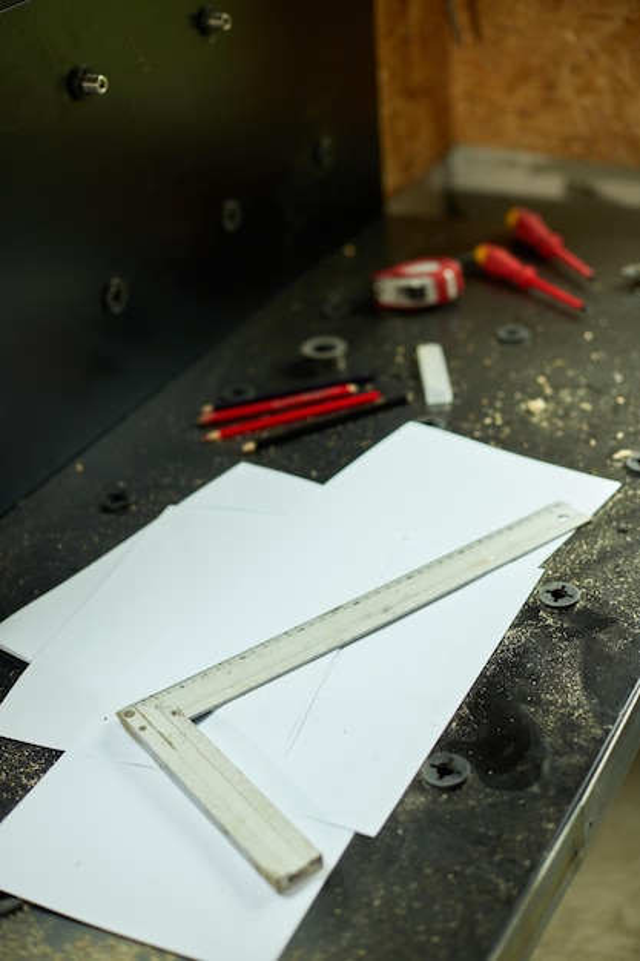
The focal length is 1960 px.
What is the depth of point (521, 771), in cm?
135.8
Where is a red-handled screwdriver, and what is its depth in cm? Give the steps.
Pixel: (519, 274)
Edges: (473, 250), (583, 307)
Size in pixels = √((583 − 473)² + (307 − 250)²) = 124 px
Actual size ≈ 12.0 cm
Depth = focal length × actual size / size in pixels = 1960 × 12.0 / 124 = 189.7 cm
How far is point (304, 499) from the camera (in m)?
1.62
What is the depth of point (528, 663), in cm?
143.4
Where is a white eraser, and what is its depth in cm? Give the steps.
Pixel: (433, 375)
Edges: (427, 344), (441, 404)
Size in pixels = √((441 − 427)² + (404 − 344)²) = 62 px
Actual size ≈ 5.5 cm
Depth = focal length × actual size / size in pixels = 1960 × 5.5 / 62 = 173.9 cm
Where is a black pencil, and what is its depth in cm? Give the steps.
Pixel: (324, 424)
Edges: (241, 450), (413, 395)
Size in pixels = √((413 − 241)² + (450 − 395)²) = 181 px
Actual size ≈ 15.6 cm
Depth = focal length × actual size / size in pixels = 1960 × 15.6 / 181 = 168.9 cm
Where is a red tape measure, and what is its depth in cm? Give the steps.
Pixel: (418, 283)
Edges: (373, 290), (462, 275)
Size in pixels = √((462 − 373)² + (290 − 275)²) = 90 px
Actual size ≈ 8.6 cm
Depth = focal length × actual size / size in pixels = 1960 × 8.6 / 90 = 187.3 cm
